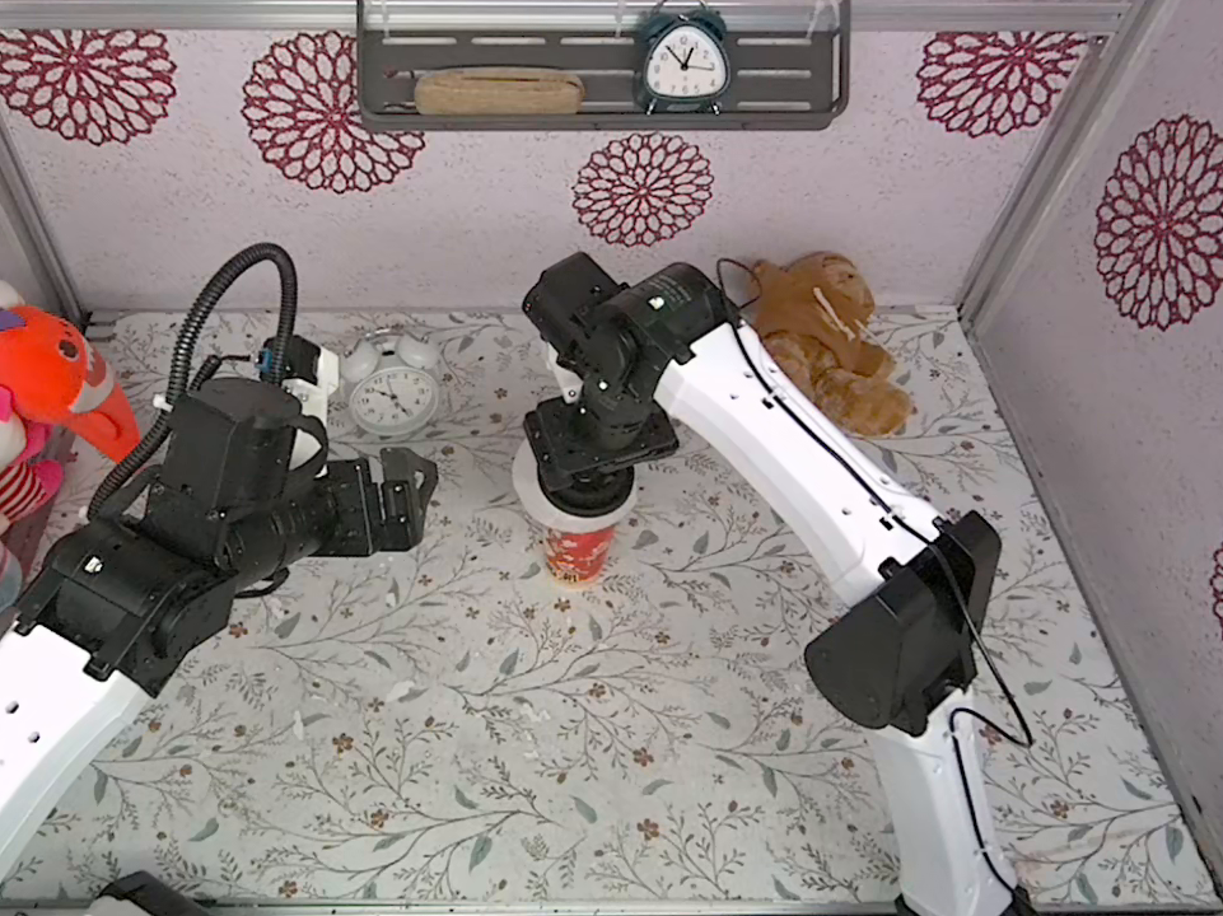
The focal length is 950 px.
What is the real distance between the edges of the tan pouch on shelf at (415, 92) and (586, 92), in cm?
16.3
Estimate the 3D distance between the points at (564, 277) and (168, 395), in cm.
29.9
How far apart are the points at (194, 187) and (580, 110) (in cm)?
49.0
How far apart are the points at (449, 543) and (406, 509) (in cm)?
41.7
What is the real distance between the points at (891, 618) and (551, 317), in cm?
30.9
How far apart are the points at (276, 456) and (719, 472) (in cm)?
68.6
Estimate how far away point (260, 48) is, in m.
1.000
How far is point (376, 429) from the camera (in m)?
1.096
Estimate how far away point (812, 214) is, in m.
1.171
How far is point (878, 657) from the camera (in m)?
0.540
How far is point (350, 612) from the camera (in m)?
0.975
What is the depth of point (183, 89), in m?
1.034
